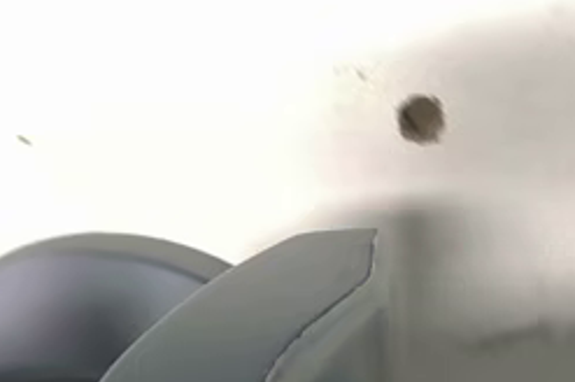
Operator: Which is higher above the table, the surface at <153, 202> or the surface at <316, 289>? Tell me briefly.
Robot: Of the surface at <153, 202> and the surface at <316, 289>, the surface at <316, 289> is higher.
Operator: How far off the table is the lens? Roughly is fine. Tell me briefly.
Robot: The camera is 168 millimeters above the table.
